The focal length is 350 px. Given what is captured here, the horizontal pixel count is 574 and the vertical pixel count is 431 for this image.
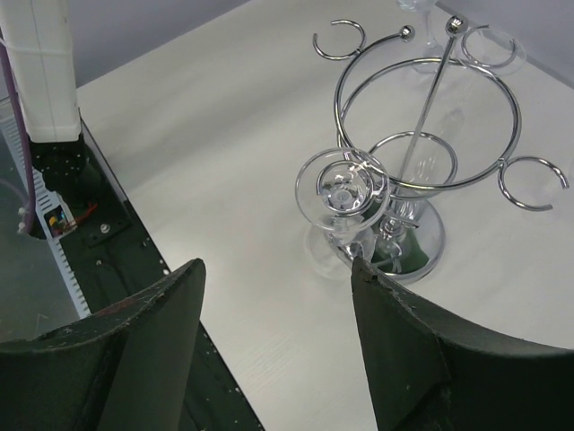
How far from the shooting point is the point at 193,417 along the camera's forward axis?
15.87 inches

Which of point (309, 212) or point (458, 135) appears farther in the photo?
point (458, 135)

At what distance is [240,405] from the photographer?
1.338 feet

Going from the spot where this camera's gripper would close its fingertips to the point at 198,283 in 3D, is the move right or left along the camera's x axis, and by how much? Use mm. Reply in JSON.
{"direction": "left", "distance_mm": 30}

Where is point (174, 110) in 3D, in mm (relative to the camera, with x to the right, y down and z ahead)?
(-202, -193, 628)

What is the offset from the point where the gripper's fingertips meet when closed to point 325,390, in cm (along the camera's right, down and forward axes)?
(4.9, 18.2, 26.2)

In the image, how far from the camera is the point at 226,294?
471 millimetres

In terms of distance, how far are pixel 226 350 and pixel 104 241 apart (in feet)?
0.795

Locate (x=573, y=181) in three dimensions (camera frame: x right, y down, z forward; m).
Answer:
(0.420, -0.054, 0.509)

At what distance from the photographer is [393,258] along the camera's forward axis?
46.4cm

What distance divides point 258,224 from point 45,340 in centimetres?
44.6

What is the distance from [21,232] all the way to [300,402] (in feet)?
1.568

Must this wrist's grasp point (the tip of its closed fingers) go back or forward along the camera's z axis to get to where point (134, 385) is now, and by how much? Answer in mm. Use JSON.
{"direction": "back", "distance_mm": 71}

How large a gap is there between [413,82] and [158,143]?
1.498ft

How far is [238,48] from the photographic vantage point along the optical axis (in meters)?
0.691

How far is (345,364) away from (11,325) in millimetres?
446

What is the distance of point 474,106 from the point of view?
1.911 ft

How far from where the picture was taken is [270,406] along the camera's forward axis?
407 millimetres

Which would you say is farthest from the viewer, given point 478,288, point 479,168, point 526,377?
point 479,168

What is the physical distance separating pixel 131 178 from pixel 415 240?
44.7 cm

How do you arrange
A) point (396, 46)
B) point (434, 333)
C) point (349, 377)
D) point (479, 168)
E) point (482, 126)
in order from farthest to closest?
point (396, 46) > point (482, 126) > point (479, 168) > point (349, 377) > point (434, 333)

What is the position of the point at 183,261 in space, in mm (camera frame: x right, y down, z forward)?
(-146, 61, 496)

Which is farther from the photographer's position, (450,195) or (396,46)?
(396,46)

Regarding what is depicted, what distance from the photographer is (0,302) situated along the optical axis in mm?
484

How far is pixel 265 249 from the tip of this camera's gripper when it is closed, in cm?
34.9

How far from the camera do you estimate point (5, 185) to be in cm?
57.6

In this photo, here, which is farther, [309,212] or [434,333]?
[309,212]
